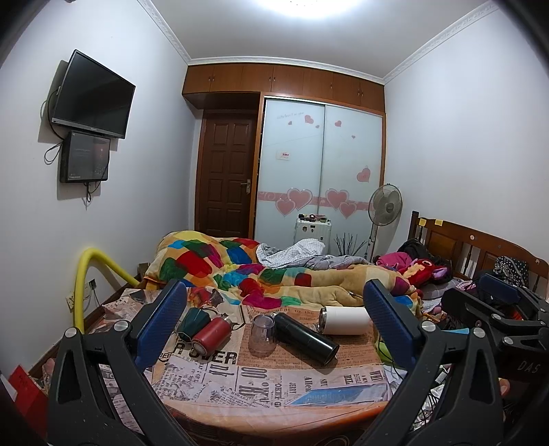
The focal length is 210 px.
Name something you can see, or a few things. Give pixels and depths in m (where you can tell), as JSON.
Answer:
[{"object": "colourful quilt", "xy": [240, 271], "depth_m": 1.083}, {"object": "yellow hose", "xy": [79, 289]}, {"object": "fan", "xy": [385, 206], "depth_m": 1.859}, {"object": "black flask", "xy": [305, 337], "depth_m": 0.455}, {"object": "white tumbler", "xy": [345, 321], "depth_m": 0.501}, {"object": "dark green cup", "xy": [195, 319], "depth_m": 0.476}]

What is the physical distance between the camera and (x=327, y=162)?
7.608ft

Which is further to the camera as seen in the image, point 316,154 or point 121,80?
point 316,154

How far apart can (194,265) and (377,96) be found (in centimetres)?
275.6

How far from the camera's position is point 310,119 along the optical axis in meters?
2.231

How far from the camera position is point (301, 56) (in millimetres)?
1908

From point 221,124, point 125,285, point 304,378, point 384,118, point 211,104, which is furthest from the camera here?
point 221,124

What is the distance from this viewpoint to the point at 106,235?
1.189 m

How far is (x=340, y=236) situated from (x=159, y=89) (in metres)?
2.581

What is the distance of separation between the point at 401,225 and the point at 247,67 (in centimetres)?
252.9

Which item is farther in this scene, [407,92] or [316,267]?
[407,92]

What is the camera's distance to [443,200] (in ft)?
4.148

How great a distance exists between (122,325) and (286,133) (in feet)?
8.024

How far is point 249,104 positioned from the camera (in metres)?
2.553

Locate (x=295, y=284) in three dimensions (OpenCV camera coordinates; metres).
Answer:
(0.103, 0.312, 1.005)

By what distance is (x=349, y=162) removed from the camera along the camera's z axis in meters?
2.313

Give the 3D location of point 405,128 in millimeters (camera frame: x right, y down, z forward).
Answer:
(1394, -996, 1790)

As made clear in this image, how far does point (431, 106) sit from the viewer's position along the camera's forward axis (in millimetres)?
1265
